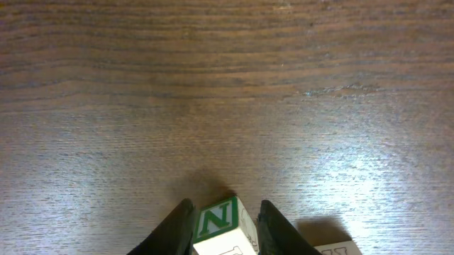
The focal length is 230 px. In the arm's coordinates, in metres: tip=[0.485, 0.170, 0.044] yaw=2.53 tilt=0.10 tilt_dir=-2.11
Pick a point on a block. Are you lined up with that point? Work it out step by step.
Block: pixel (225, 231)
Spot straight below the gripper: (225, 156)
Gap right in the picture ≈ 0.000 m
Gap up in the picture ≈ -0.028 m
Picture right, in the arm's axes = (cos(yaw), sin(yaw)) = (cos(2.53), sin(2.53)) = (-0.819, 0.574)
Picture up, in the arm's axes = (-sin(yaw), cos(yaw)) = (-0.574, -0.819)
Move = gap right × picture right + gap up × picture up = 0.000 × (-0.819, 0.574) + (-0.028) × (-0.574, -0.819) = (0.016, 0.023) m
Target = tip + move = (0.485, 0.170) + (0.016, 0.023) = (0.501, 0.193) m
Length of the move = √(0.016² + 0.023²) = 0.028 m
Lined up (within 0.02 m)? 0.028 ≥ 0.02, so no
